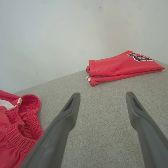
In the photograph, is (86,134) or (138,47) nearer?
(86,134)

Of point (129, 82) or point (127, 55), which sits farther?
point (127, 55)

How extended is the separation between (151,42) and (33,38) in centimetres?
60.4

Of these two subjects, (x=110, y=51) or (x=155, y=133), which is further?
(x=110, y=51)

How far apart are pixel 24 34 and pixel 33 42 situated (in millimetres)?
41

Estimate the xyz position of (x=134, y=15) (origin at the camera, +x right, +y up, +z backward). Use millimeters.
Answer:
(251, 345, -553)

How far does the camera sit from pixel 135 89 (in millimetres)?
253

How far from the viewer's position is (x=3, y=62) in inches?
23.42

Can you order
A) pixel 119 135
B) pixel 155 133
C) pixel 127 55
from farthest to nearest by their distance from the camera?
pixel 127 55
pixel 119 135
pixel 155 133

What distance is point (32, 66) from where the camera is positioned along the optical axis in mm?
614

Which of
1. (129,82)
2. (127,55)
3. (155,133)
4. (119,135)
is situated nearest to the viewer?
(155,133)

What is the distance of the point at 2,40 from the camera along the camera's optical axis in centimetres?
56.0

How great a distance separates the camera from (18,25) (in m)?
0.54

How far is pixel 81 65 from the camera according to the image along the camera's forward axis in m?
0.63

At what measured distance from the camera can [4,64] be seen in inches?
23.57

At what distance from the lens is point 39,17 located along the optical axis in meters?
0.54

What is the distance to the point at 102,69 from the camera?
0.32 metres

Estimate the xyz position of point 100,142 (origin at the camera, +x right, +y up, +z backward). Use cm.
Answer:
(2.6, -9.4, -17.5)

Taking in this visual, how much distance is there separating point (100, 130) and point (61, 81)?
0.27 m

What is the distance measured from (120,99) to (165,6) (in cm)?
63.8

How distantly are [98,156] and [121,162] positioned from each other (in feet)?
0.11

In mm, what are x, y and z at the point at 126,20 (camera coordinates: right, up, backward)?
(211, 320, -559)

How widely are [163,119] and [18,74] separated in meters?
0.64
